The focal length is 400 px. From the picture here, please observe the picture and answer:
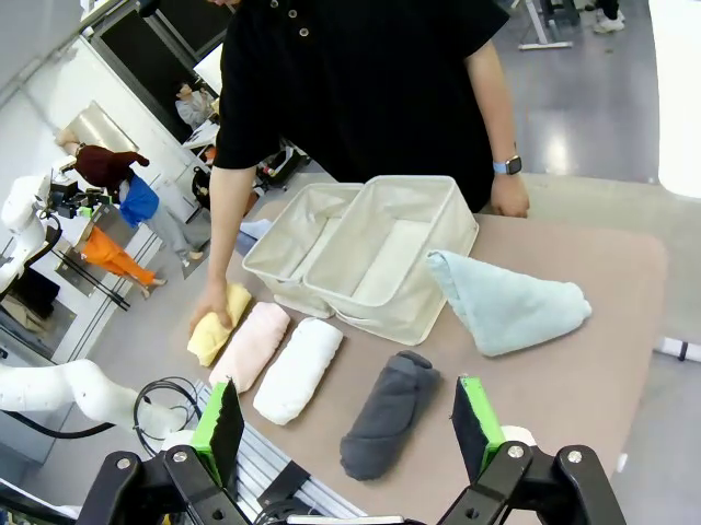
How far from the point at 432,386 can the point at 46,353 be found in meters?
4.432

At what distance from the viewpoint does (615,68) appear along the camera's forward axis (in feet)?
6.859

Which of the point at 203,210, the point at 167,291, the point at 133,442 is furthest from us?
the point at 203,210

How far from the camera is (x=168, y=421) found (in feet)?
3.171

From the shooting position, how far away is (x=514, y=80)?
258.8cm

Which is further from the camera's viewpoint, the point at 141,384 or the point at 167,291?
the point at 167,291

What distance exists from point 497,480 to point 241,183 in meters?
0.866

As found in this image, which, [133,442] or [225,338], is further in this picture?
[133,442]

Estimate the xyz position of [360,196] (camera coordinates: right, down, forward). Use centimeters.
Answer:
(2.1, -15.3, 81.4)

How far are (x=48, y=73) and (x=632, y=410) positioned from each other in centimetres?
474.9

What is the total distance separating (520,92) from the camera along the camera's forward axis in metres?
2.465

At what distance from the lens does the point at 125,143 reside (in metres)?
3.604

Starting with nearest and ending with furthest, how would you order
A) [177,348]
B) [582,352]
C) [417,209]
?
[582,352] < [417,209] < [177,348]

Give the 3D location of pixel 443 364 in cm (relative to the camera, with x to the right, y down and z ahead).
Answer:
(15.1, 15.5, 63.2)

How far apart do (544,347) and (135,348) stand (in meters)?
3.513

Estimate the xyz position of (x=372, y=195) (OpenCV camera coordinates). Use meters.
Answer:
(0.047, -0.159, 0.830)

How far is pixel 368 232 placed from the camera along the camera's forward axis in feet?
2.774

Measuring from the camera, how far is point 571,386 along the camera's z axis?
49.4 cm

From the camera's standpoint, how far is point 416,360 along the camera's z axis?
0.594m

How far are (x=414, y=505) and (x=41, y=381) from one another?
869 millimetres

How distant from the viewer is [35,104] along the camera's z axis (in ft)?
9.296

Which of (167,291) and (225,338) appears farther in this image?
(167,291)

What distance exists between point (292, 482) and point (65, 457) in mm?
3627
